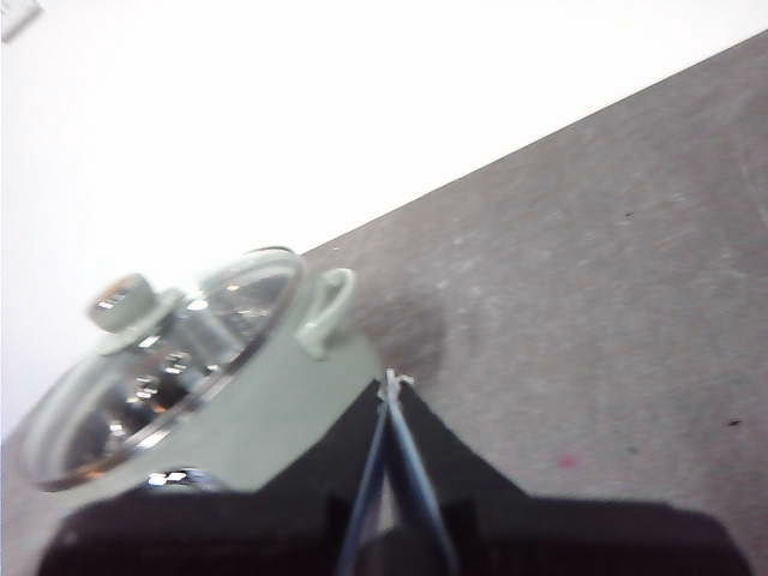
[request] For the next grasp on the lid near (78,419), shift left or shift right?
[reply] left
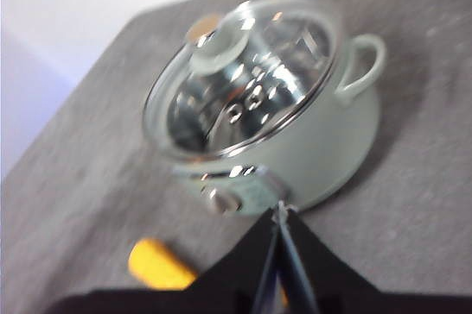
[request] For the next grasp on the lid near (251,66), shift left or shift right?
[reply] left
